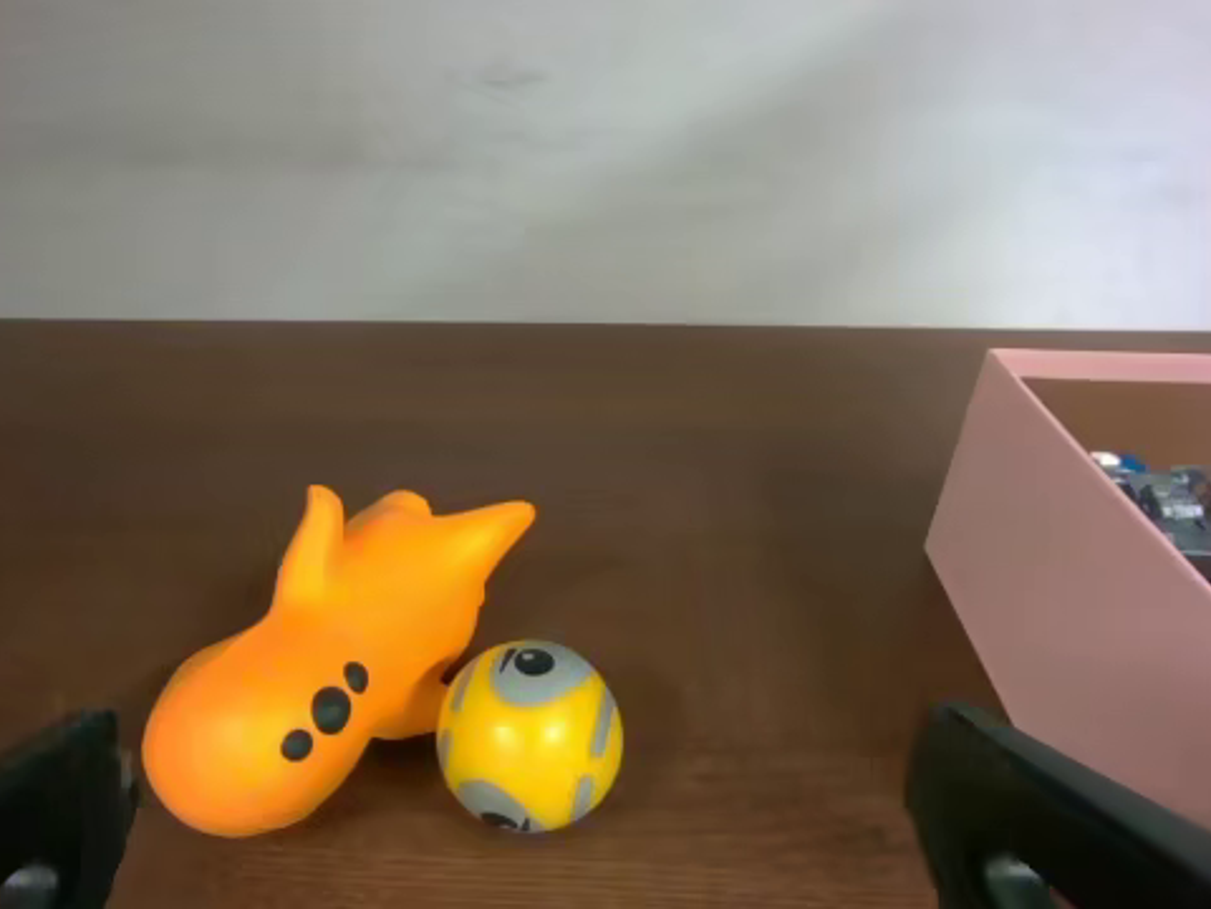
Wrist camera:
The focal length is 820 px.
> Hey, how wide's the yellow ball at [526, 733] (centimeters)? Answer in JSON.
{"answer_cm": 5.7}
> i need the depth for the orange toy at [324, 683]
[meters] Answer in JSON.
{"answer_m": 0.250}
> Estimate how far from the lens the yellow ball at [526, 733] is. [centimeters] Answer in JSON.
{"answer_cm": 23.5}
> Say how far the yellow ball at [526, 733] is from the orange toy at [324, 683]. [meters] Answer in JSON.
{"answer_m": 0.064}
